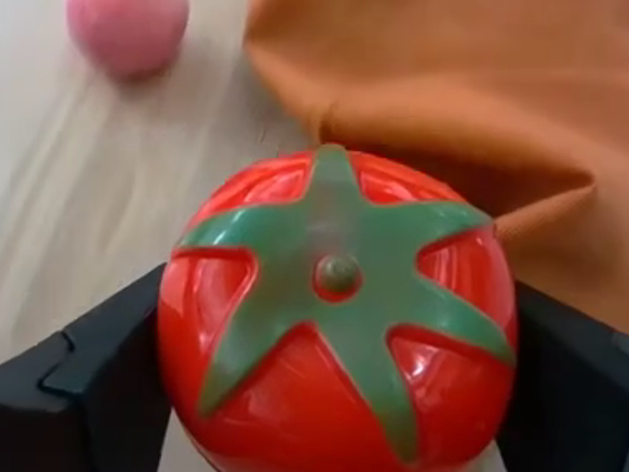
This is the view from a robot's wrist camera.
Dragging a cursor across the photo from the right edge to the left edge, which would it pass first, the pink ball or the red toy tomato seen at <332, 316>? the red toy tomato
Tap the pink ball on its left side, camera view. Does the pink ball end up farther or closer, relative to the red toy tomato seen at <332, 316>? closer
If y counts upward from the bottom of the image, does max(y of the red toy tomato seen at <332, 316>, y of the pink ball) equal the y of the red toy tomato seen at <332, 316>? no
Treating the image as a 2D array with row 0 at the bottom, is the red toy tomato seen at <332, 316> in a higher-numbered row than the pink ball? no
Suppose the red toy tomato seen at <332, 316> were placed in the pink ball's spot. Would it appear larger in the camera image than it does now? no
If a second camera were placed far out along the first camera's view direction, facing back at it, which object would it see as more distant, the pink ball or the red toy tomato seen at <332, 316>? the red toy tomato
